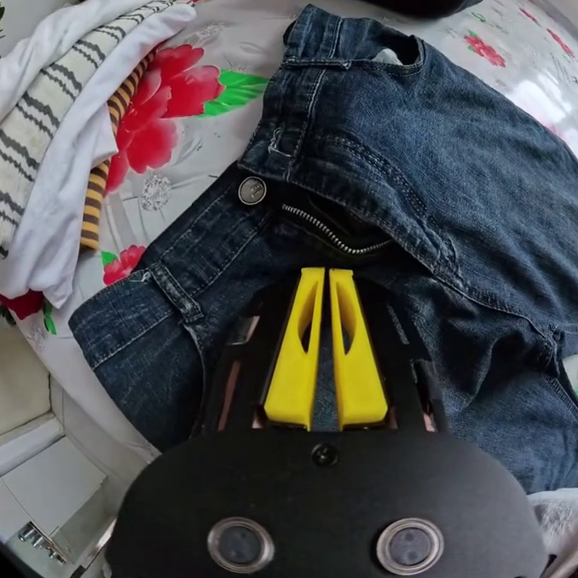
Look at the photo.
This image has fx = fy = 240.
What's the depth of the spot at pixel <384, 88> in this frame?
about 5.9 inches
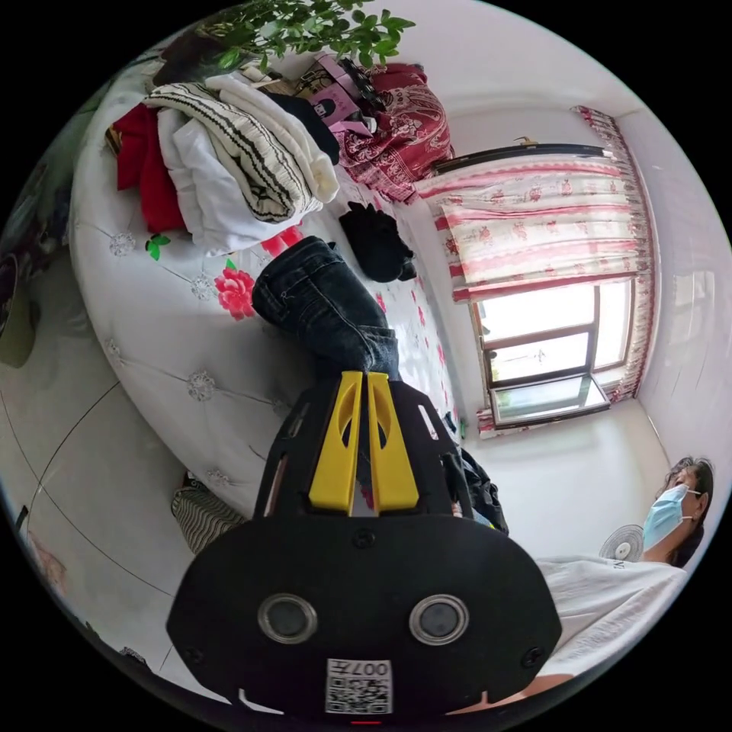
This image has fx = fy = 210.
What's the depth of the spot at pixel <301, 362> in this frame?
about 15.1 inches
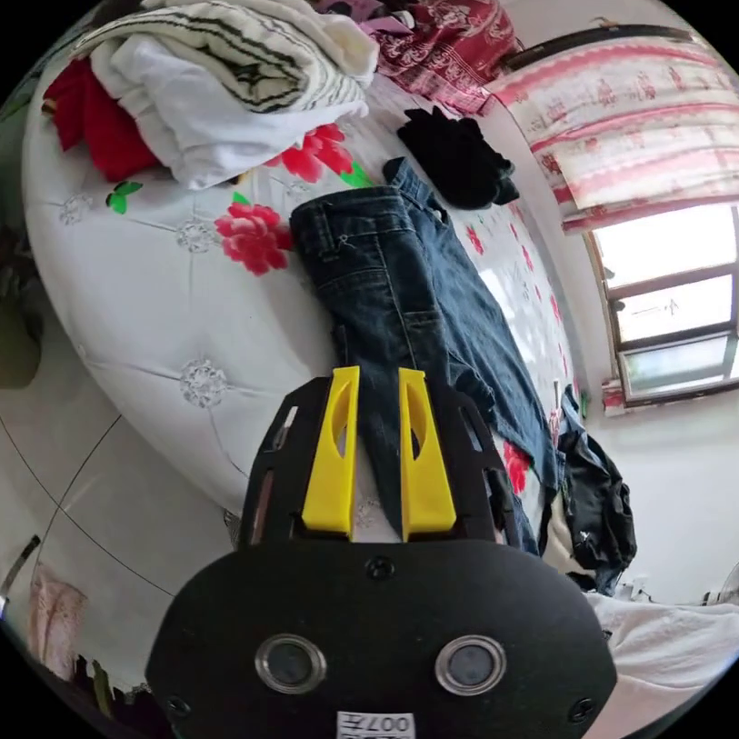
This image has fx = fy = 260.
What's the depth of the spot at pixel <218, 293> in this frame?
about 7.9 inches
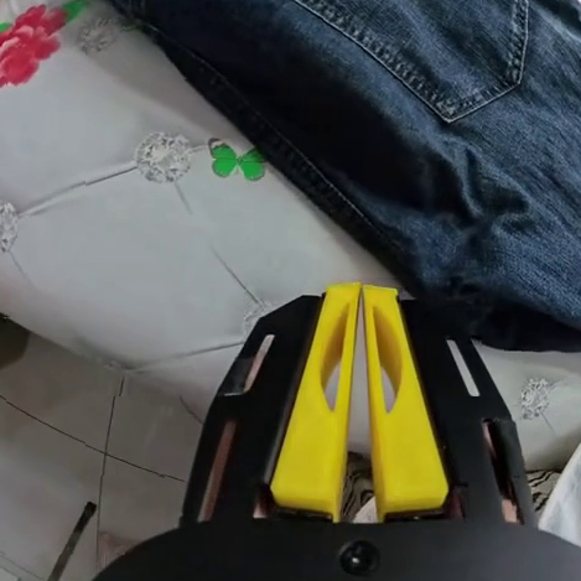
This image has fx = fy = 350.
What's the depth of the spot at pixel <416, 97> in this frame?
about 9.0 inches
